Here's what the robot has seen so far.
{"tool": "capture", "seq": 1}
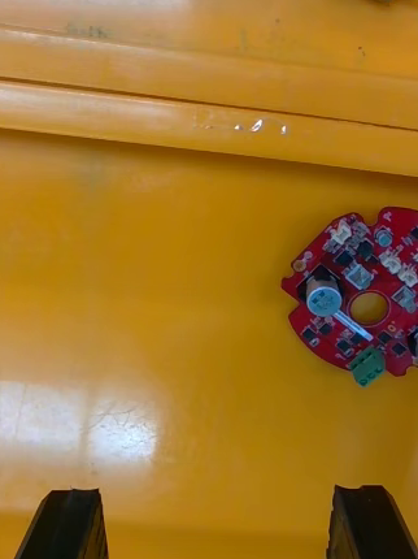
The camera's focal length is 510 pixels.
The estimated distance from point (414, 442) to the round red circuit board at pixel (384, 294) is 101 mm.
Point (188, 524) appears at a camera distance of 308 mm.
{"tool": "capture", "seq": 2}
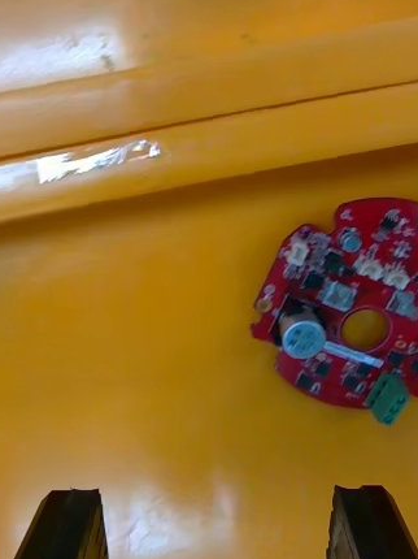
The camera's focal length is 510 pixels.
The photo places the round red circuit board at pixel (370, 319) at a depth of 206 mm.
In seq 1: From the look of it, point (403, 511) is 307 mm from the camera.
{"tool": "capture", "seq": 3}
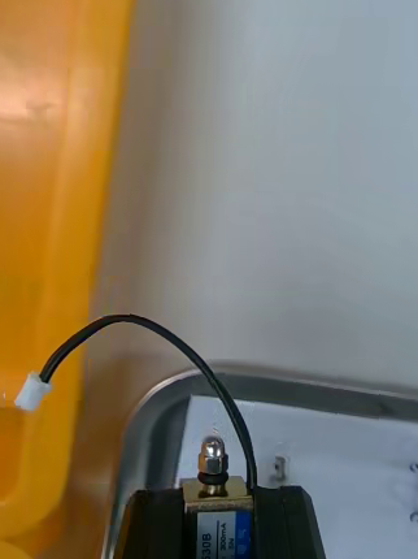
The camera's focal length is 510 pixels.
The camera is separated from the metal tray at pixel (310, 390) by 258 mm.
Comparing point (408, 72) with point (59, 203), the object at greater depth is point (408, 72).
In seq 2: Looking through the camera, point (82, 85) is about 126 mm away.
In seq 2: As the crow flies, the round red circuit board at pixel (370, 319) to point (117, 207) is 110 mm.
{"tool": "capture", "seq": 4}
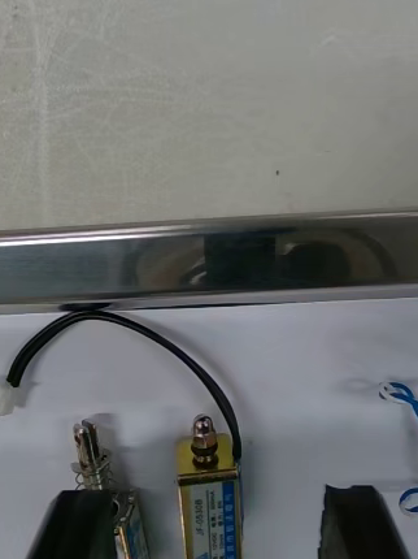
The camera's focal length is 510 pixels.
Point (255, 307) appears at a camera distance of 119 mm.
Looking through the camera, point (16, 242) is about 88 mm away.
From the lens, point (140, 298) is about 92 mm away.
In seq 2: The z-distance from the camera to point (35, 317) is 204 mm.
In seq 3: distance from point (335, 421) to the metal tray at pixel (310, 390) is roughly 21 mm
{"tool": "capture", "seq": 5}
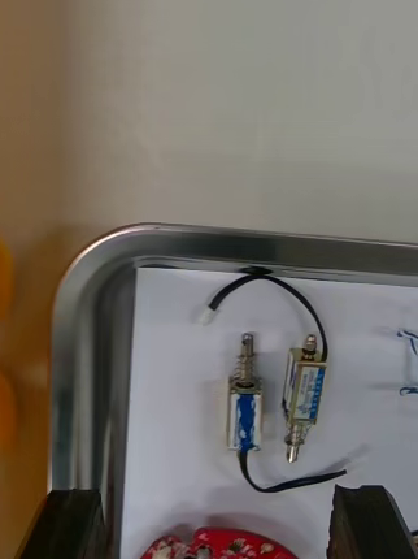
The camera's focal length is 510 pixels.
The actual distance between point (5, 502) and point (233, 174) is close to 186 mm.
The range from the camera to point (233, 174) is 215 mm.
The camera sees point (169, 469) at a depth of 246 mm.
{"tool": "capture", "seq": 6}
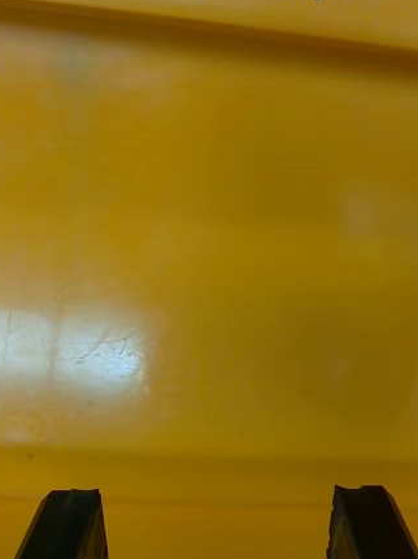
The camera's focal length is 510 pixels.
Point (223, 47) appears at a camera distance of 194 mm.
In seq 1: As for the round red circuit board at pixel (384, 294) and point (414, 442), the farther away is point (414, 442).
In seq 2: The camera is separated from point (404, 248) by 189 mm.
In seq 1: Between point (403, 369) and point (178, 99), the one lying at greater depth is point (403, 369).
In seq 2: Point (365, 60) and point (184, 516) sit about 198 mm from each other.
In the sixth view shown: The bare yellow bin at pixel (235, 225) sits 231 mm from the camera.
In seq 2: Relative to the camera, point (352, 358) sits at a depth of 207 mm.
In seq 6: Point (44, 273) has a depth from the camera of 238 mm.
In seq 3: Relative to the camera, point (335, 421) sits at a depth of 261 mm.
